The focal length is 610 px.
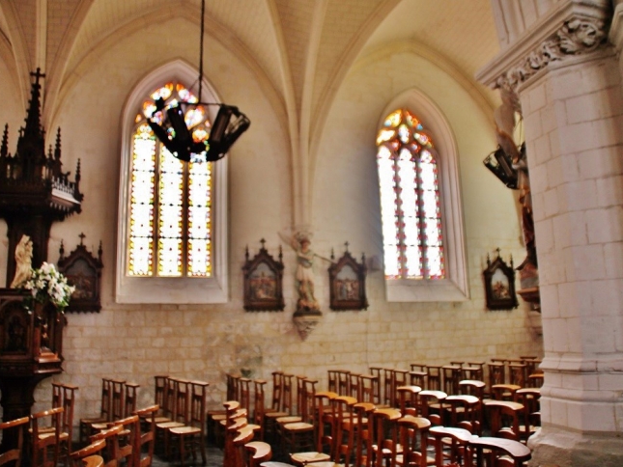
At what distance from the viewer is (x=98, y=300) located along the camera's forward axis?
10.8 m

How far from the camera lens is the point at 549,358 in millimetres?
5046

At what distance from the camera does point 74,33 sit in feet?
36.2

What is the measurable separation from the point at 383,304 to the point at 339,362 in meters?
1.55

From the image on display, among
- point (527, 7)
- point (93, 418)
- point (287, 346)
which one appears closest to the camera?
point (527, 7)

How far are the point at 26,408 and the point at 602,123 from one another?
7.76 m

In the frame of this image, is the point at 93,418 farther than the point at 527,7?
Yes

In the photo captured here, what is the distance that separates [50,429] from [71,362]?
105 inches

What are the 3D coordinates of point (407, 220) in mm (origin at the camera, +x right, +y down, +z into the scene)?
(2150, -293, 13745)

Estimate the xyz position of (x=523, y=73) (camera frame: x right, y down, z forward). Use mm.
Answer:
(1906, -1433, 5480)

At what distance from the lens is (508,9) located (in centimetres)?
573

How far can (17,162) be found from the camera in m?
9.57

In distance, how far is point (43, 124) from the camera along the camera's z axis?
36.4 ft

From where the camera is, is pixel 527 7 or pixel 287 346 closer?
pixel 527 7

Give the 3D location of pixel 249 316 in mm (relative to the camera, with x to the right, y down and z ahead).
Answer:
(-1183, 1598, 11698)

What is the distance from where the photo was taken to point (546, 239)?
17.1 ft

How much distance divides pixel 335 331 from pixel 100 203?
5113mm

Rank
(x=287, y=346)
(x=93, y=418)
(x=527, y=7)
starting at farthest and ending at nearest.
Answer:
(x=287, y=346)
(x=93, y=418)
(x=527, y=7)

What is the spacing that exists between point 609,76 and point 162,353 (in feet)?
28.4

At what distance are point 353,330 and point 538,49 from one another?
7970mm

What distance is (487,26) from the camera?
43.1ft

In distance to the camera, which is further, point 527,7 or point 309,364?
point 309,364

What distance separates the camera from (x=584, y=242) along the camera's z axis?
4.89 m
